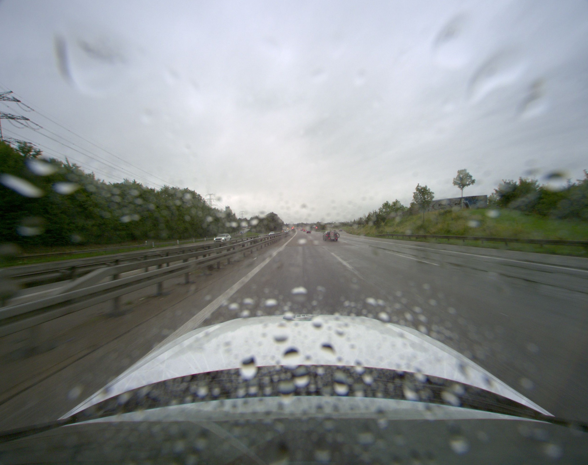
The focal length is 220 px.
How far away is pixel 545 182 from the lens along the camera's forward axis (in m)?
30.1

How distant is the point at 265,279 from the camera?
22.2 feet

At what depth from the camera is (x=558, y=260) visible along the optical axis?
369 inches

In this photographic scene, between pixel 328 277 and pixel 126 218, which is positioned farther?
pixel 126 218

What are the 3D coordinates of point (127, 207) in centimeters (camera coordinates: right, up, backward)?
(-3094, 419, -3982)

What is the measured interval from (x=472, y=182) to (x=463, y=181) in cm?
168

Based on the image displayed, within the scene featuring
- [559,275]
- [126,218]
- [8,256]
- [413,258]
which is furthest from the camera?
[126,218]

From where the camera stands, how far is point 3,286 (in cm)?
440

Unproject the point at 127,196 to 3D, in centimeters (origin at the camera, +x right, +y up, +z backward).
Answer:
(-3112, 628, -4017)

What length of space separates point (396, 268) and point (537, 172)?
113 ft

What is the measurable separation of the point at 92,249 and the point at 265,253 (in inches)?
965

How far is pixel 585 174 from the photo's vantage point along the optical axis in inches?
916

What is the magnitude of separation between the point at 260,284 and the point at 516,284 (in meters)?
6.65

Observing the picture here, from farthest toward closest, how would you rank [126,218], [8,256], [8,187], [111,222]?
[126,218]
[111,222]
[8,187]
[8,256]

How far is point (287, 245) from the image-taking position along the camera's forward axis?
69.5 ft

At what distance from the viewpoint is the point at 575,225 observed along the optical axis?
18652 millimetres

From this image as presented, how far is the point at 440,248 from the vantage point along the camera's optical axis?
1519cm

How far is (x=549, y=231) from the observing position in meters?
17.4

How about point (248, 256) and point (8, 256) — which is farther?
point (8, 256)

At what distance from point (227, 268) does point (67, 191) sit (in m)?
33.0

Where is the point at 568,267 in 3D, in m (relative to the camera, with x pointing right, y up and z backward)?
(9.54, -1.25, -7.76)

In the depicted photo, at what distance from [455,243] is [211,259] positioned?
813 inches
